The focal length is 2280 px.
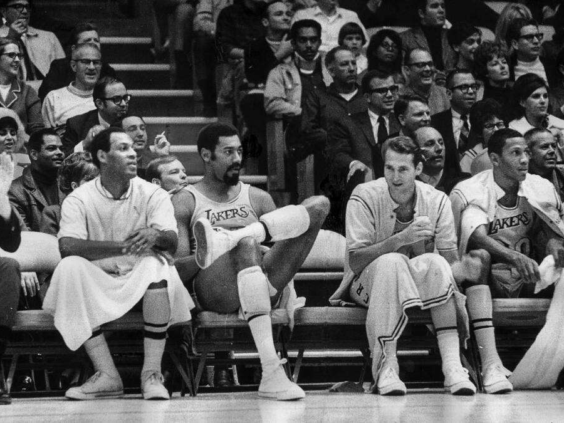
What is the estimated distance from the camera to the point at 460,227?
1259cm

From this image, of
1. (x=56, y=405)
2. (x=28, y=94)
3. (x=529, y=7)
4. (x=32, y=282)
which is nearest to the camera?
(x=56, y=405)

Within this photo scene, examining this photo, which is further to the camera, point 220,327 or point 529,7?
point 529,7

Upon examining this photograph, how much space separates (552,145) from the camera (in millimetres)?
14068

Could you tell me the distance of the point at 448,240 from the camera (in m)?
12.0

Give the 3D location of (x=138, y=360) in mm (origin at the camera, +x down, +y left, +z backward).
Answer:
(811, 782, -12377)

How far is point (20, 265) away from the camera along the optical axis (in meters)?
12.0

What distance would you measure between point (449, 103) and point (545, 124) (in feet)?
2.39

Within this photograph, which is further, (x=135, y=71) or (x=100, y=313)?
(x=135, y=71)

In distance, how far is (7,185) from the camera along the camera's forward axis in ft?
37.4

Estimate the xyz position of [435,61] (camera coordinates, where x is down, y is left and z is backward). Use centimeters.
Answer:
(-117, -119, -1771)

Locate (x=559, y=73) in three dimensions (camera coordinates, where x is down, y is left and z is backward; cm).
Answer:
(-108, -216, -1772)

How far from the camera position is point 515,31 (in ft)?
58.0

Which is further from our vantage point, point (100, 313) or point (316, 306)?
point (316, 306)

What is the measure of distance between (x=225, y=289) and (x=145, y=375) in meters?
0.74

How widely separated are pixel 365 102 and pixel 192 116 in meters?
1.94

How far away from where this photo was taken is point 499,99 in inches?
654

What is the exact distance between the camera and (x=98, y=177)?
1192 cm

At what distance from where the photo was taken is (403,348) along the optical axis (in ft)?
42.6

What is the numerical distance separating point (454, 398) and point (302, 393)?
710 millimetres

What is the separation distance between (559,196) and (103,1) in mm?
6403

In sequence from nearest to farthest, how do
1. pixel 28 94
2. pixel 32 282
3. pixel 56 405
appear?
1. pixel 56 405
2. pixel 32 282
3. pixel 28 94

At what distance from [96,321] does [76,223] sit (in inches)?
24.3
